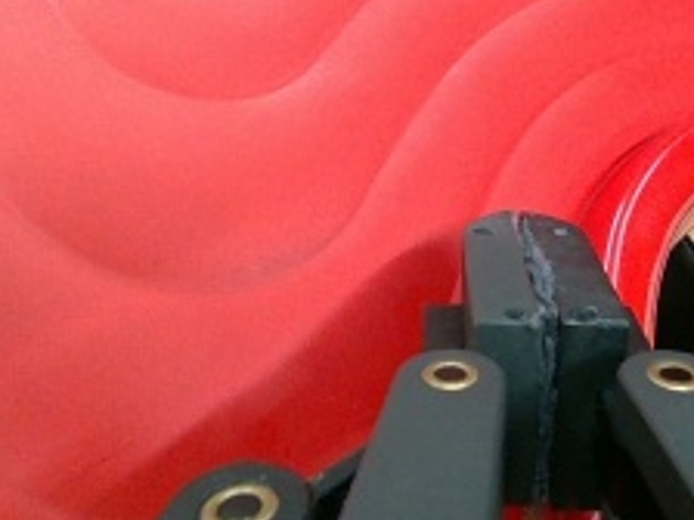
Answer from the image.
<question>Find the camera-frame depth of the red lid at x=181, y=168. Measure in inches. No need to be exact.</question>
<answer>5 inches.</answer>
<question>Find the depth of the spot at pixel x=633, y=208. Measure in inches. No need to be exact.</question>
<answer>5 inches.</answer>
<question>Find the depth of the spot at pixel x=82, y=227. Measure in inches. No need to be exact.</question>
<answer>5 inches.</answer>
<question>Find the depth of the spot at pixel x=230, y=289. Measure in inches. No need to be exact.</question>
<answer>5 inches.</answer>
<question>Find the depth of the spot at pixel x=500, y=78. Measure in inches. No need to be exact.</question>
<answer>6 inches.</answer>
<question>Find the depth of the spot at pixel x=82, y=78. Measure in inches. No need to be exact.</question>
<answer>5 inches.</answer>
